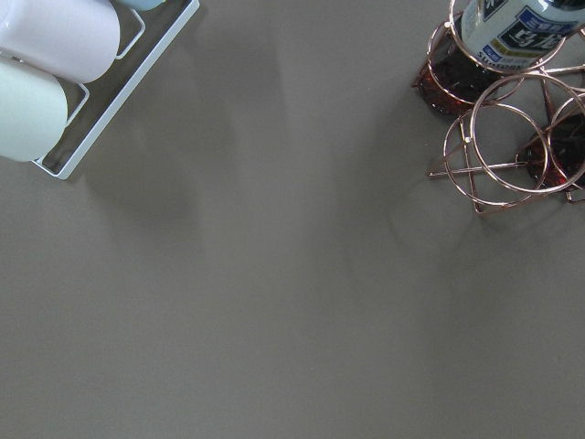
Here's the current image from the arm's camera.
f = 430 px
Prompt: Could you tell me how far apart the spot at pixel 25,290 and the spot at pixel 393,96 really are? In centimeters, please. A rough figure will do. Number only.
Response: 41

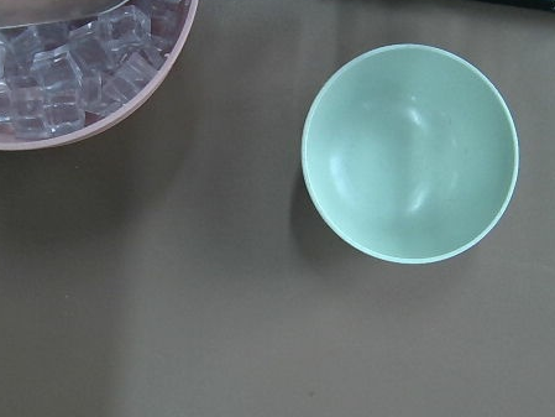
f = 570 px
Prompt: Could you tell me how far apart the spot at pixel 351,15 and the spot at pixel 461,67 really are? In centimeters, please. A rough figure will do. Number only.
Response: 9

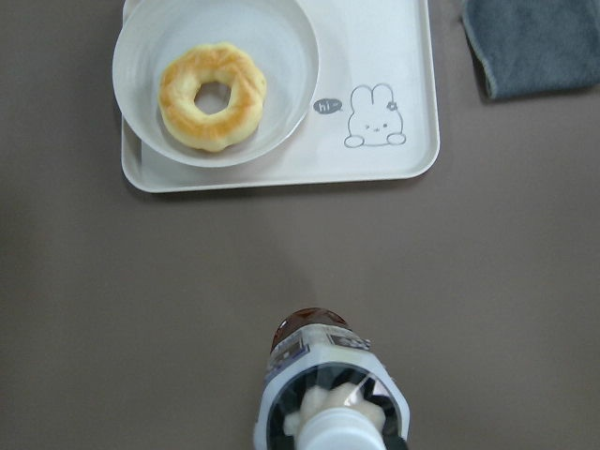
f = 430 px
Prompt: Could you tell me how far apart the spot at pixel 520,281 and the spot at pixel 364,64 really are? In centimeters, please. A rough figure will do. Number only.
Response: 26

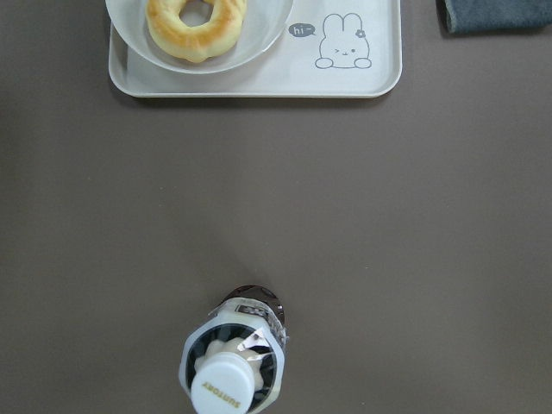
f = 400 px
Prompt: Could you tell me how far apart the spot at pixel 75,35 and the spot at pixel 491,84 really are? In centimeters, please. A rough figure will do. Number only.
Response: 45

